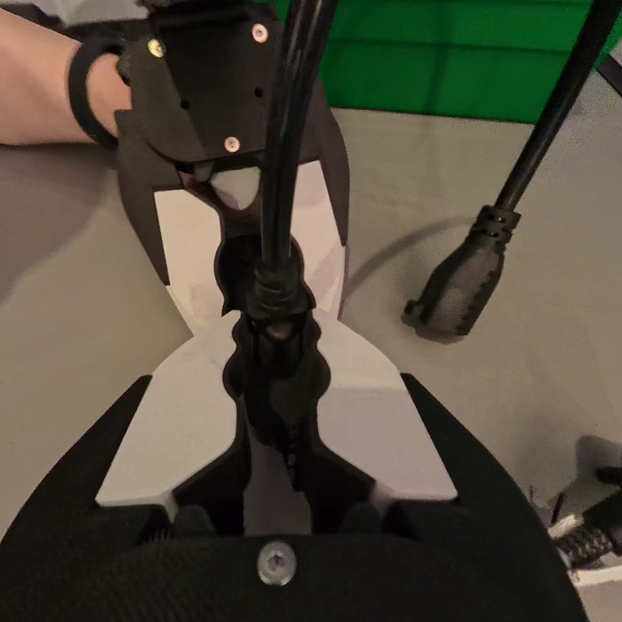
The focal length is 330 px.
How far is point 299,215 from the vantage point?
0.517 feet

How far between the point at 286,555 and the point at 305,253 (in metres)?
0.129

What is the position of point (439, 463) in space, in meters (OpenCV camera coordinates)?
(0.026, 0.032, 0.070)

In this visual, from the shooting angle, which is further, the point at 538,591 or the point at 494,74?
the point at 494,74

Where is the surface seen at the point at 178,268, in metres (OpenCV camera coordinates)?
(-0.061, -0.019, 0.148)

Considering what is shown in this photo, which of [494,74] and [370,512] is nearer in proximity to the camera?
[370,512]

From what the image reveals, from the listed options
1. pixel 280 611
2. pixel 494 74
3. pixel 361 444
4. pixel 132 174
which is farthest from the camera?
pixel 494 74

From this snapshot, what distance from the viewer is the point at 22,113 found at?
239mm

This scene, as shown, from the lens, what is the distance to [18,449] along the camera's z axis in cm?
14.9

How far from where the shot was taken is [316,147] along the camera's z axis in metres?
0.155

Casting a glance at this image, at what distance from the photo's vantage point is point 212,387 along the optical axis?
0.086 metres

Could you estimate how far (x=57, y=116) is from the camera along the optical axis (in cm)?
23.5

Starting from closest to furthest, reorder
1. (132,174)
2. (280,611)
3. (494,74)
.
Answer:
(280,611) → (132,174) → (494,74)

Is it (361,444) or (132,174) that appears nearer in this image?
(361,444)

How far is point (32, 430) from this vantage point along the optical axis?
0.154 metres

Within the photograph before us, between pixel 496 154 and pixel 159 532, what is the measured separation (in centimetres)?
33.2

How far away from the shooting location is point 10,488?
0.140 metres

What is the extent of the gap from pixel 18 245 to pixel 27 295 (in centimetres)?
4.9

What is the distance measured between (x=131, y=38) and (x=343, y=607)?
0.604 feet

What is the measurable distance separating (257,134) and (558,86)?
11.1 centimetres

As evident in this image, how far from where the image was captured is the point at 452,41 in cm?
26.6

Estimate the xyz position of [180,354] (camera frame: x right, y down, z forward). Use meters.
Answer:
(-0.041, 0.014, 0.098)

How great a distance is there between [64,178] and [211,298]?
0.211 meters
